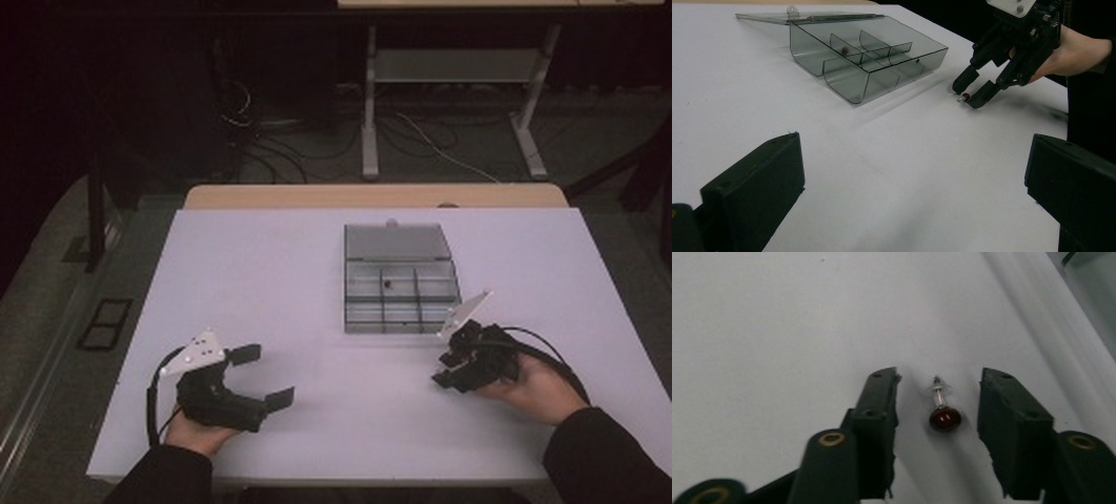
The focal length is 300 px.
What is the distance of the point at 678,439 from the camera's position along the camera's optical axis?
118 millimetres

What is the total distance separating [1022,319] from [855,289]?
2.67 inches

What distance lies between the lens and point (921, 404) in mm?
111

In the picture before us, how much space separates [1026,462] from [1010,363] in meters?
0.05

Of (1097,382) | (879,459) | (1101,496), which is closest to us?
(1101,496)

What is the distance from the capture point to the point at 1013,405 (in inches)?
2.77

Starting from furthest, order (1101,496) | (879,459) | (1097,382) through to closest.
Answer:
1. (1097,382)
2. (879,459)
3. (1101,496)

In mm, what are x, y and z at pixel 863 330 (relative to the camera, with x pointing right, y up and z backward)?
(-12, 19, -118)

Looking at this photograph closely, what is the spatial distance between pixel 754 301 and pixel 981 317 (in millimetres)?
93

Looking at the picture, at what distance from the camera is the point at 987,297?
115 mm

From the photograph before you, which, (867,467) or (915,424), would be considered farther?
(915,424)

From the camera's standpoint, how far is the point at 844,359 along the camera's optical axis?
0.12 metres

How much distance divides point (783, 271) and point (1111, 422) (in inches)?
5.55

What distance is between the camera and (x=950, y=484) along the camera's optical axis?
10.6cm

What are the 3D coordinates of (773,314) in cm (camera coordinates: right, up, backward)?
(-4.9, 2.6, -12.2)

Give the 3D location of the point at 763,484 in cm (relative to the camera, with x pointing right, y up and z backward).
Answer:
(-4.8, -3.9, -11.2)

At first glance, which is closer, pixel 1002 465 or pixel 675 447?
pixel 1002 465

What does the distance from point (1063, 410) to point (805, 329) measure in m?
0.10

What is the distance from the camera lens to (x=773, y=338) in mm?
120

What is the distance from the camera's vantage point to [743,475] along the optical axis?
0.372 ft

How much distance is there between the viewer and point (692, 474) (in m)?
0.12

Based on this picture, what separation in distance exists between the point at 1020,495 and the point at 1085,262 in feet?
0.32

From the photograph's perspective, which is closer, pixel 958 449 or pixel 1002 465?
pixel 1002 465
